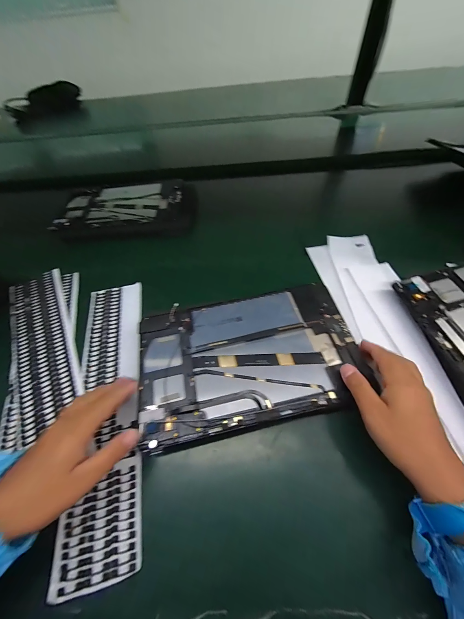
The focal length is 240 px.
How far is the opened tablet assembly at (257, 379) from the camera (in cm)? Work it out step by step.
Edge pixels: (137, 421), (366, 364)
Real size ≈ 26.4 cm
Size in the image = √((366 − 137)² + (421 − 364)²) = 236 px
Distance = focal length × real size ÷ size in the image = 240 × 26.4 ÷ 236 = 26.8 cm
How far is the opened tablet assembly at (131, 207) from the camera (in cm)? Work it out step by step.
Edge pixels: (51, 224), (196, 216)
Real size ≈ 28.4 cm
Size in the image = √((196 − 51)² + (224 − 216)²) = 145 px
Distance = focal length × real size ÷ size in the image = 240 × 28.4 ÷ 145 = 47.0 cm
